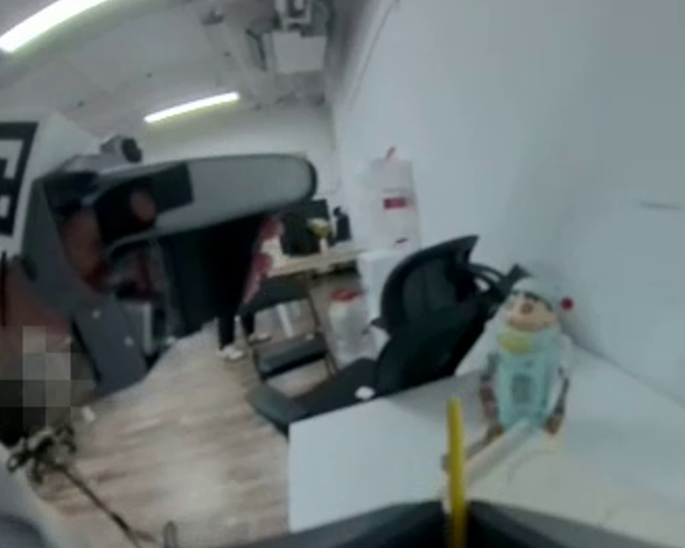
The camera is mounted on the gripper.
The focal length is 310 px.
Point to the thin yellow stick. <457, 524>
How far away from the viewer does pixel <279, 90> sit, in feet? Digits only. 15.4
